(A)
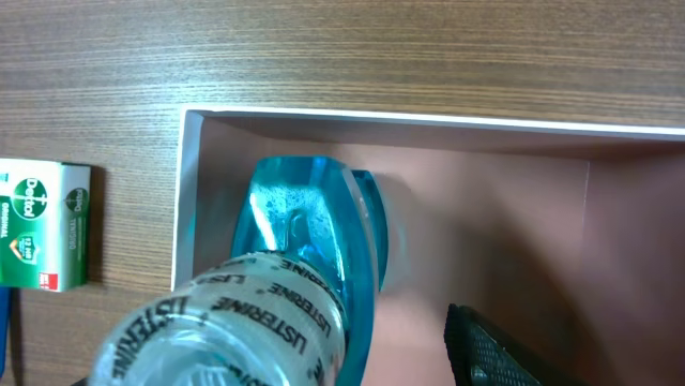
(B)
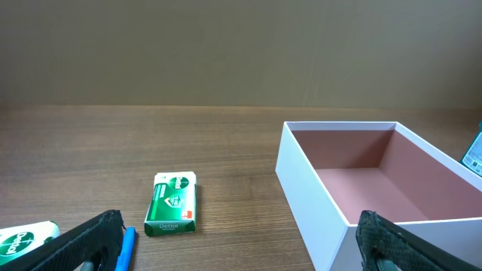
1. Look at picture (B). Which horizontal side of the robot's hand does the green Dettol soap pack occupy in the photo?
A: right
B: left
B
